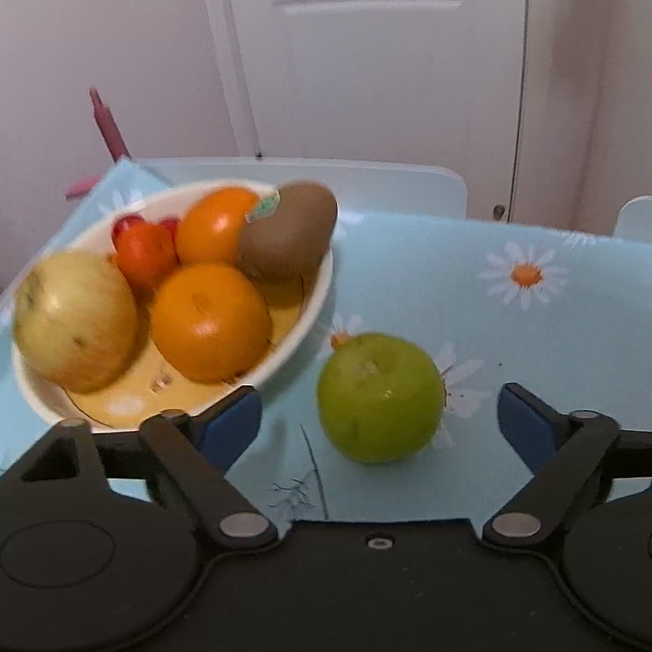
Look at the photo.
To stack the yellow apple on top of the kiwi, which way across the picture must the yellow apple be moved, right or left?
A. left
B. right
B. right
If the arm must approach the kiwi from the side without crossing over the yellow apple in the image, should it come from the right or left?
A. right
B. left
A. right
